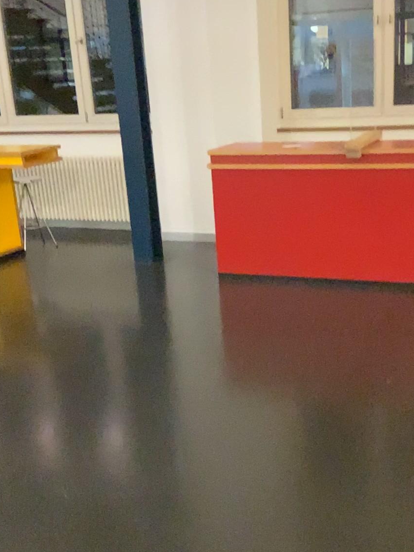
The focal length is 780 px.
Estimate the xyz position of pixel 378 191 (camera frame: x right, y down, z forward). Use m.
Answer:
(1.09, -0.54, 4.92)

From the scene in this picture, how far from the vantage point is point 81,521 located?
261 centimetres

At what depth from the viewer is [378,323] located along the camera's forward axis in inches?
170

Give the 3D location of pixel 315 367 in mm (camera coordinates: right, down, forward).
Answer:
(532, 446, 3758)

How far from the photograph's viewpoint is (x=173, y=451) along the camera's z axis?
3040 millimetres

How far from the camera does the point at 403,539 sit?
7.73 feet

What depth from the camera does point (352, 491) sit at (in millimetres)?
2646

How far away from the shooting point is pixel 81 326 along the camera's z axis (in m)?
4.56

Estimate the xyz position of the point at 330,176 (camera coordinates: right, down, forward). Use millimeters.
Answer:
(788, -632, 4959)

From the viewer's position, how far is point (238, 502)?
264 centimetres

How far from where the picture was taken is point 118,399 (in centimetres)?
356

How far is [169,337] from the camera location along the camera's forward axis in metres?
4.30
